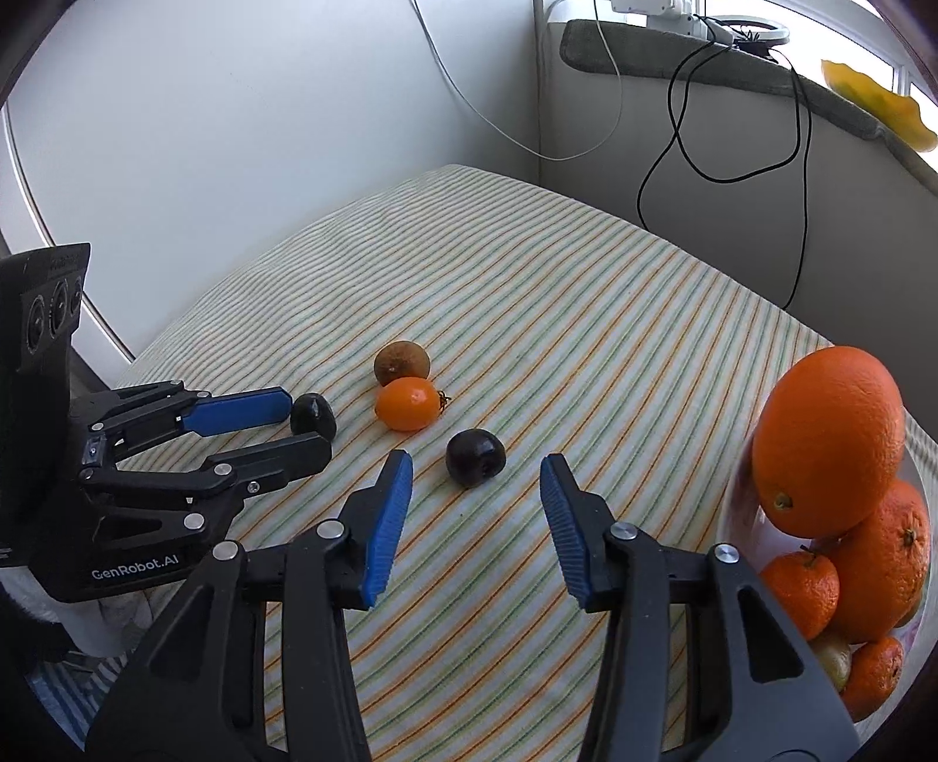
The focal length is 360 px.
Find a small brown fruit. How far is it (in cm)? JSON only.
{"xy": [402, 358], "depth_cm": 16.6}
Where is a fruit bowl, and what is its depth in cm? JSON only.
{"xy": [744, 525], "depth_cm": 9.2}
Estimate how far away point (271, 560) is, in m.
0.062
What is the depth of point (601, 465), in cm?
14.2
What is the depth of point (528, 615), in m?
0.106
